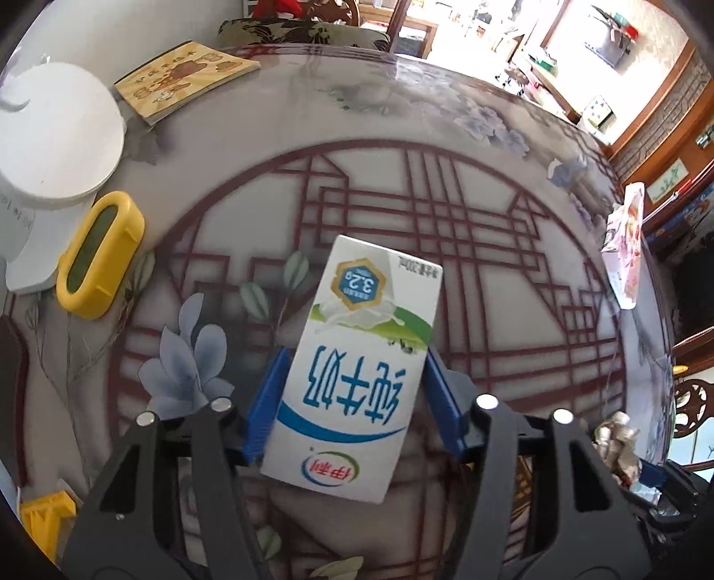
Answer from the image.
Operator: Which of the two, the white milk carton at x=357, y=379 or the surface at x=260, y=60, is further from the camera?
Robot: the surface at x=260, y=60
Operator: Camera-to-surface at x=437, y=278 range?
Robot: about 11.9 cm
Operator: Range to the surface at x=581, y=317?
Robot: about 17.8 cm
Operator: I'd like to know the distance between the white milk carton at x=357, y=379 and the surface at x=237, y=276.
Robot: about 9.6 cm
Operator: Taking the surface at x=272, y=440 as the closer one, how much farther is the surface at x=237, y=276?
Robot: about 6.3 cm
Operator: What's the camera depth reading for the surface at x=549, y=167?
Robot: about 25.5 cm
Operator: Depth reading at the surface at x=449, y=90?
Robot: about 28.2 cm
